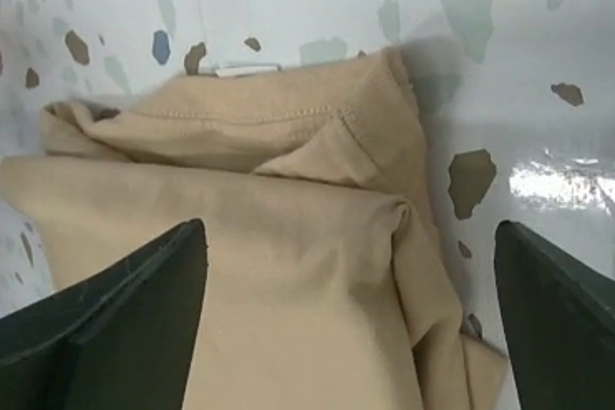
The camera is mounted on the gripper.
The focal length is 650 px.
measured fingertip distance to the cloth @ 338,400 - 8 centimeters
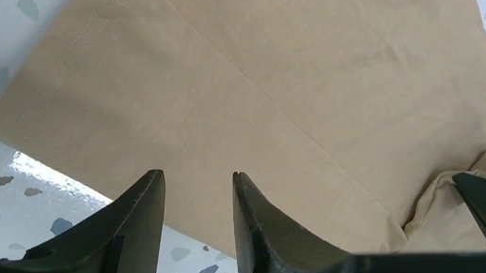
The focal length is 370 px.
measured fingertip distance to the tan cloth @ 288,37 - 15 centimeters
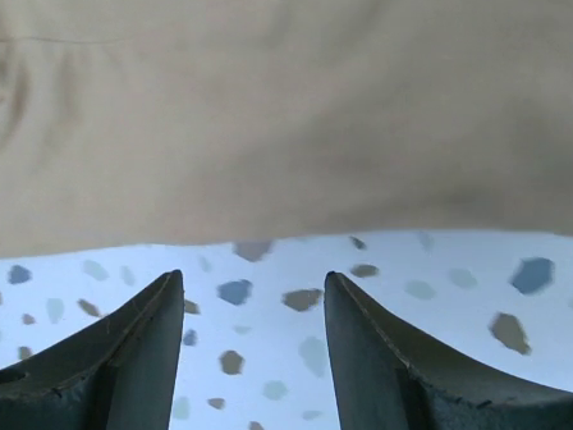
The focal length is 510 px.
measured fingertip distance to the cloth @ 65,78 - 13 centimeters
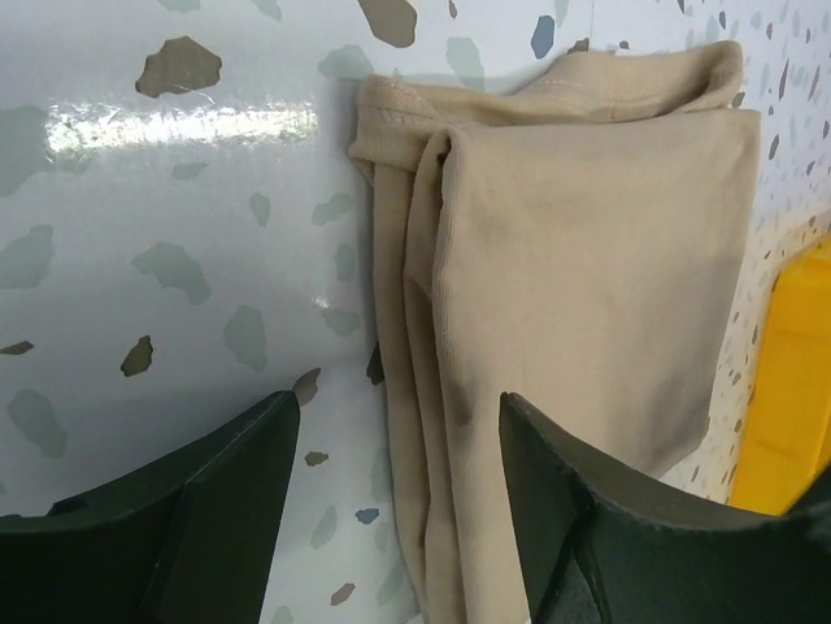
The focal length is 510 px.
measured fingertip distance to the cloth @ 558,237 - 8 centimeters
